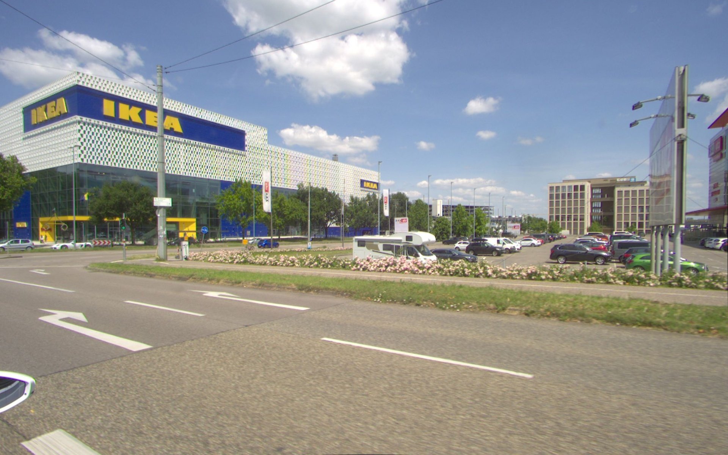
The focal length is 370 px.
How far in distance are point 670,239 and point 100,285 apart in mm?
18626

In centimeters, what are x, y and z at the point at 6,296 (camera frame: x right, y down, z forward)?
(-910, 151, 947)

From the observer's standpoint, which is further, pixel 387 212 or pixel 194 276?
pixel 387 212

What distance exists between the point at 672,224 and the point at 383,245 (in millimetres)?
20211

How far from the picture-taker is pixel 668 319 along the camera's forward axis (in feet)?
20.8

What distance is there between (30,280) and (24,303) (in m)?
6.29

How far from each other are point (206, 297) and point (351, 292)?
144 inches

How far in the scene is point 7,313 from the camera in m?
7.33

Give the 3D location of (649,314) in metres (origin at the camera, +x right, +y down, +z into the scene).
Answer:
(5.06, 1.36, 6.61)

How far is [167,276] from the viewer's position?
14.3 meters

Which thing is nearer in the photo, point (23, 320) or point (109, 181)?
point (23, 320)

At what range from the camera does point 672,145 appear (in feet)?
35.5

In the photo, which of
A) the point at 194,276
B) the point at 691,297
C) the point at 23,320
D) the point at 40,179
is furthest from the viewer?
the point at 40,179

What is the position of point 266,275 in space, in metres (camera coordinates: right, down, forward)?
(-3.38, 1.34, 12.86)

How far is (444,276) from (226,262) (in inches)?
496

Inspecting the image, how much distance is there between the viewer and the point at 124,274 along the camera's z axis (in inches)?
608

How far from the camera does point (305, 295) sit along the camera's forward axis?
988cm

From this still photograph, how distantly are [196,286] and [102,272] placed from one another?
8.15m

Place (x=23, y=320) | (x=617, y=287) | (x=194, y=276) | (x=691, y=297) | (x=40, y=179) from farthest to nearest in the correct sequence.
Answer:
(x=40, y=179) > (x=194, y=276) > (x=617, y=287) > (x=691, y=297) > (x=23, y=320)

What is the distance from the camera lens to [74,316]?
7.07 meters

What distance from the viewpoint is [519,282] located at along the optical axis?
1162 centimetres

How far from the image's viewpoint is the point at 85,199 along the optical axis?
6825 cm

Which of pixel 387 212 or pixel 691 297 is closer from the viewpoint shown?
pixel 691 297
